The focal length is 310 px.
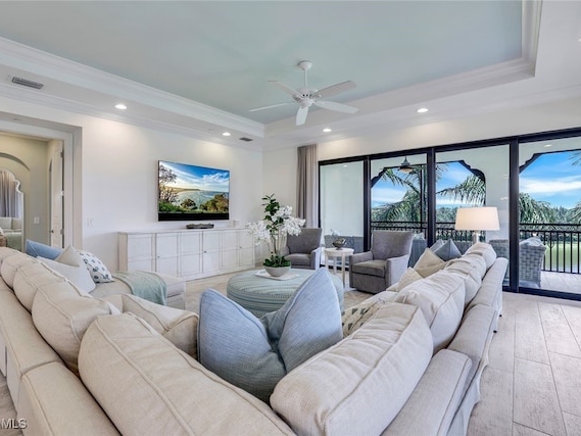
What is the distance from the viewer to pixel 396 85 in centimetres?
435

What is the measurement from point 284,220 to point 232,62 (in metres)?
1.90

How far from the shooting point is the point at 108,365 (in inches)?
28.4

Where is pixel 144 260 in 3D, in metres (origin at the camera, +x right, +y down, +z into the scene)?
(-2.19, 0.64, 4.67)

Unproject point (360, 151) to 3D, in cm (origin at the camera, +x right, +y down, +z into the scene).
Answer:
(129, -122, 583)

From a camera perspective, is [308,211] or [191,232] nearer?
[191,232]

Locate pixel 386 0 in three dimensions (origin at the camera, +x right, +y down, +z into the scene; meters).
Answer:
(0.79, -1.80, 2.62)

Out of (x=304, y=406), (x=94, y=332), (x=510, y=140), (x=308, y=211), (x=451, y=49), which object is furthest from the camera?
(x=308, y=211)

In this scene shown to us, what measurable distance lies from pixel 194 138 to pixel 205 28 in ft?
9.84

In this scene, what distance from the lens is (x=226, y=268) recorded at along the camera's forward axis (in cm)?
586

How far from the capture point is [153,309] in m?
1.11

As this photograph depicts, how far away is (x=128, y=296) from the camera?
1.18 metres

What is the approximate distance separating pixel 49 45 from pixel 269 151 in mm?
4340

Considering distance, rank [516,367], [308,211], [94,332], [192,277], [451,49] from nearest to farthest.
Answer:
[94,332]
[516,367]
[451,49]
[192,277]
[308,211]

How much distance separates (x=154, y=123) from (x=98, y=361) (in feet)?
16.4

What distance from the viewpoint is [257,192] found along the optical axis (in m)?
6.99

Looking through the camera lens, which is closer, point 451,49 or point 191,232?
point 451,49

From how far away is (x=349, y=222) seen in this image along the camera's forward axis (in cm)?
618

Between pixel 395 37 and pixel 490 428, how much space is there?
10.7 feet

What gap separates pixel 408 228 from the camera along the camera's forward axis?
541cm

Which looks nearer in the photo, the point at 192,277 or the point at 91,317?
the point at 91,317

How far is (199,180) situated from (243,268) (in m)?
1.90

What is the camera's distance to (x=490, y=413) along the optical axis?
1.85 meters
